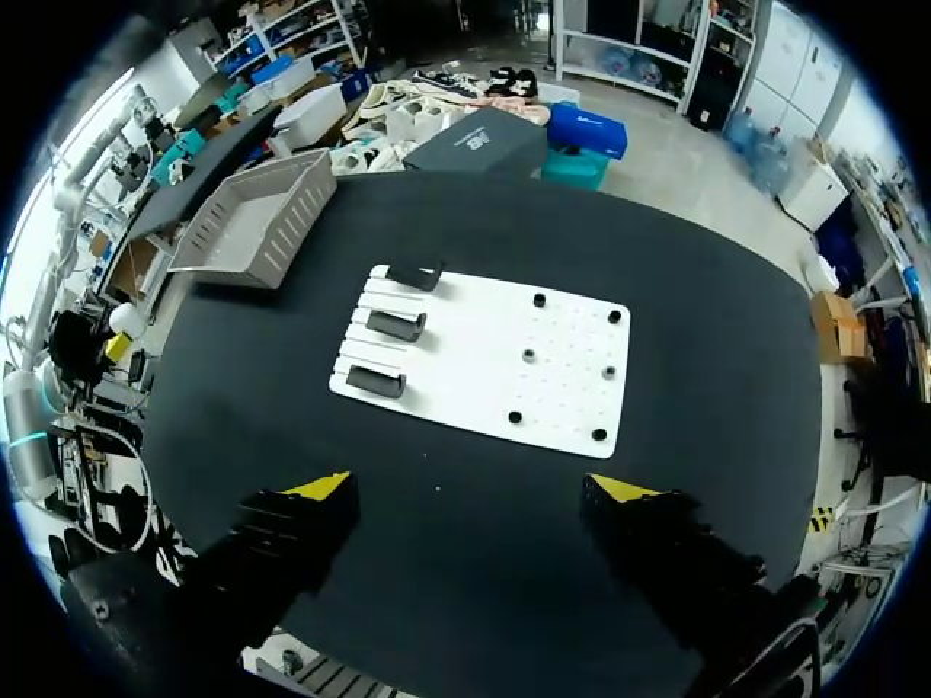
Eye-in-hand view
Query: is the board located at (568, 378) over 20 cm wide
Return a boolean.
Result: false
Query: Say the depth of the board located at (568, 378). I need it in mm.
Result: 282 mm.
